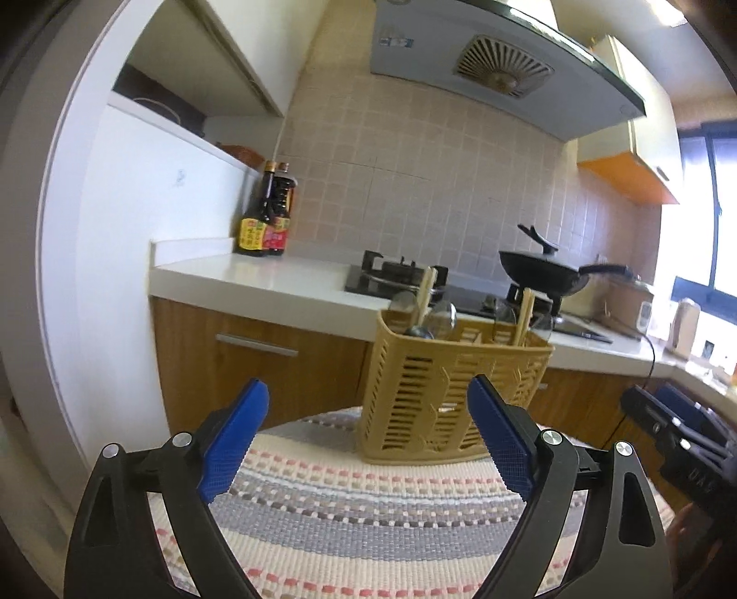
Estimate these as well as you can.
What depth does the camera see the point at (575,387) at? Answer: roughly 0.486 meters
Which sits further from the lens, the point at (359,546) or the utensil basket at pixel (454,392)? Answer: the utensil basket at pixel (454,392)
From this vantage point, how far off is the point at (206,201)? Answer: roughly 0.530 meters
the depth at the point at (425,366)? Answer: roughly 0.225 meters
